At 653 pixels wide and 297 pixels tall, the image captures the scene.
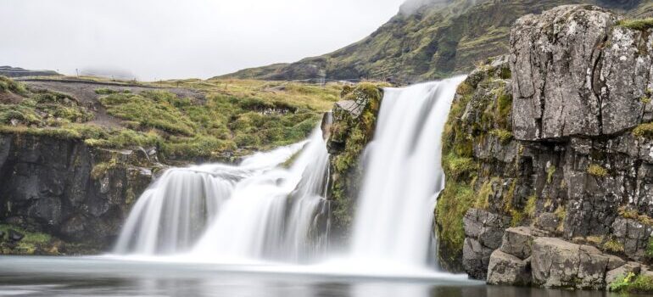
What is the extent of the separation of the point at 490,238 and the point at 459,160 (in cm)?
446

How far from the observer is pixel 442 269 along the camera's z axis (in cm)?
2592

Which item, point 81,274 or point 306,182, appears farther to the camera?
point 306,182

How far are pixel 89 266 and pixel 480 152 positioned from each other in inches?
853

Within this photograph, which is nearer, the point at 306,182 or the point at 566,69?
the point at 566,69

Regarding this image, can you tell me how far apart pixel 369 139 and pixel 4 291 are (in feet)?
68.2

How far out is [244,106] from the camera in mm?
65938

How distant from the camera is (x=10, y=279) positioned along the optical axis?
23.1 m

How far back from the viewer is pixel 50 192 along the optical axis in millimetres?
41375

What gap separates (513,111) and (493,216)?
4.16 metres

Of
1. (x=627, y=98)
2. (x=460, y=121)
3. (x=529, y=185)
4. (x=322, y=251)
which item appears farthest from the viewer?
(x=322, y=251)

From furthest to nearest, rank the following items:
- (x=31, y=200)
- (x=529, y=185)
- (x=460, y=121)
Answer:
(x=31, y=200) → (x=460, y=121) → (x=529, y=185)

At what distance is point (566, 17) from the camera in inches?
811

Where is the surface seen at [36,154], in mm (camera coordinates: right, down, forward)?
(-20723, 393, 41031)

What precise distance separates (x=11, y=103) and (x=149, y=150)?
1311 centimetres

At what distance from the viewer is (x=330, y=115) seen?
40.3 m

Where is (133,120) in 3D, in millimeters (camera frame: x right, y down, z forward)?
(-18084, -2663, 53906)

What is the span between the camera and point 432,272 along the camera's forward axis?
2605 cm

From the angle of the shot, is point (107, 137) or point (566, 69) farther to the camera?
point (107, 137)

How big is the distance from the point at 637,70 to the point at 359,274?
14297mm

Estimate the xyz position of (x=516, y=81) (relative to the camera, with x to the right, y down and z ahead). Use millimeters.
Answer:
(7307, -2566, 22172)

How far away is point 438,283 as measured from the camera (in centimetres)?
2166

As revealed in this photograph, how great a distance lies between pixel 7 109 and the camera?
44.5 m
